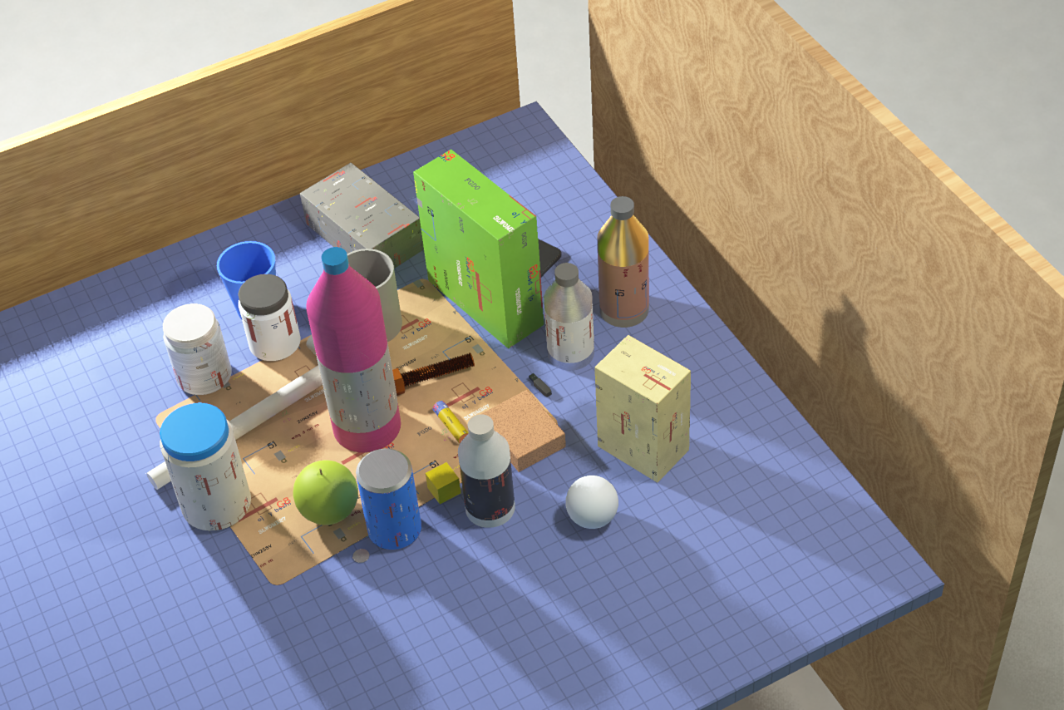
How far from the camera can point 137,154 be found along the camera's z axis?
250.9cm

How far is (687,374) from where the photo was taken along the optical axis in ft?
6.987

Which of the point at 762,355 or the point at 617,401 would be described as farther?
the point at 762,355

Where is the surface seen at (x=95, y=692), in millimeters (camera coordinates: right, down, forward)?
(-503, 388, 2059)

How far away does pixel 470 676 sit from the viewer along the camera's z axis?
2.047 m

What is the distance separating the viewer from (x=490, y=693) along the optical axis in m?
2.031

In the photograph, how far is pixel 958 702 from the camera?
2.432m

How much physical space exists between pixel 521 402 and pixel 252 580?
0.405m

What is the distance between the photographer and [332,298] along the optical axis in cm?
208.2

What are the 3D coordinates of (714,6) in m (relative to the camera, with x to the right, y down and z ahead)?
(0.232, -0.443, 2.270)

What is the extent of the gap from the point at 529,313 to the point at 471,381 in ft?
0.385

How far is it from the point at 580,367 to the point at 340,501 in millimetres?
385

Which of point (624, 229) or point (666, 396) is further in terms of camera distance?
point (624, 229)

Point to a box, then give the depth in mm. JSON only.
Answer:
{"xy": [526, 430], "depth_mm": 2244}

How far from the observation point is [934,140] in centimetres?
369.0

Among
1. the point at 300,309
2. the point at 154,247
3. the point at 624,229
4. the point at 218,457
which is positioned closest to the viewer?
the point at 218,457

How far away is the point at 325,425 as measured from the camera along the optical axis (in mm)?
2303

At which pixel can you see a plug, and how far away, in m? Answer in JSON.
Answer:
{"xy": [540, 385], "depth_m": 2.317}

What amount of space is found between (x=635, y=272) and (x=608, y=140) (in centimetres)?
52.0
